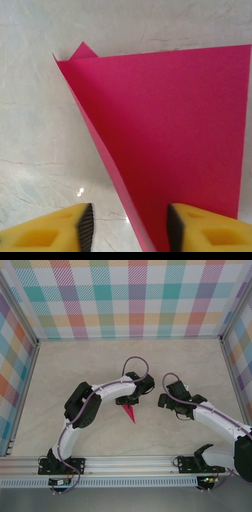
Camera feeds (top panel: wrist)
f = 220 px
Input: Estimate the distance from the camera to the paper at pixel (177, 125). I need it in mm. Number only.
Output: 97
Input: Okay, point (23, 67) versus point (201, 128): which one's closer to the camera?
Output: point (201, 128)
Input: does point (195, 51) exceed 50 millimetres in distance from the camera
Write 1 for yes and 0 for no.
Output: 1
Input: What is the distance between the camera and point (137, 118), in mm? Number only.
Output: 102
